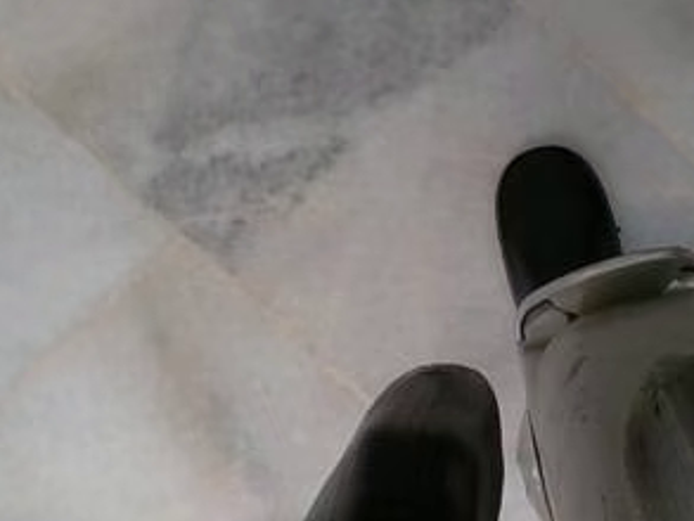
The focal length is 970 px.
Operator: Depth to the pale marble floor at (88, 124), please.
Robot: 675mm
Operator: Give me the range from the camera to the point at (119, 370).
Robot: 691mm
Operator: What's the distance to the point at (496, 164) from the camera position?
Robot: 618mm
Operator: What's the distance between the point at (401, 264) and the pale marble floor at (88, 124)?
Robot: 226mm
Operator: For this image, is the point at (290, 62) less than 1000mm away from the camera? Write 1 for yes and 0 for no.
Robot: 1
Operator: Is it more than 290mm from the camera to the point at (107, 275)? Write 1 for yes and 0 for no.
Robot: 1
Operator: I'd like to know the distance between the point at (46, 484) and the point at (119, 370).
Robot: 103mm
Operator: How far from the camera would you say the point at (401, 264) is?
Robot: 639mm
